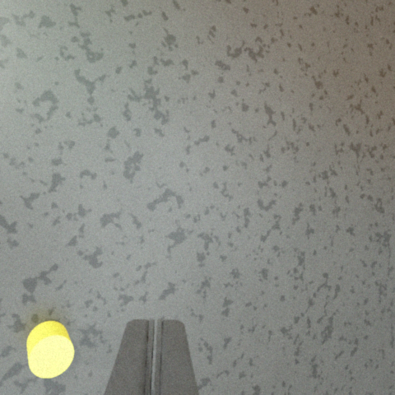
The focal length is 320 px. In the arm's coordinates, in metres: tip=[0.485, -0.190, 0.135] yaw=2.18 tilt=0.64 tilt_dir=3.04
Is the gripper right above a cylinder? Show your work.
Cylinder: pixel (49, 350)
Going straight down, the gripper lands at: (69, 242)
Gap right in the picture ≈ -0.014 m
Gap up in the picture ≈ -0.059 m
Picture right, in the arm's axes = (cos(yaw), sin(yaw)) = (cos(2.18), sin(2.18)) = (-0.572, 0.820)
Picture up, in the arm's axes = (-sin(yaw), cos(yaw)) = (-0.820, -0.572)
Move = gap right * picture right + gap up * picture up = -0.014 * (-0.572, 0.820) + (-0.059) * (-0.820, -0.572) = (0.056, 0.022) m
New position = tip + move = (0.485, -0.190) + (0.056, 0.022) = (0.541, -0.168) m
Length of the move = sqrt(0.056^2 + 0.022^2) = 0.060 m
Lined up (within 0.02 m)? 0.060 >= 0.02, so no
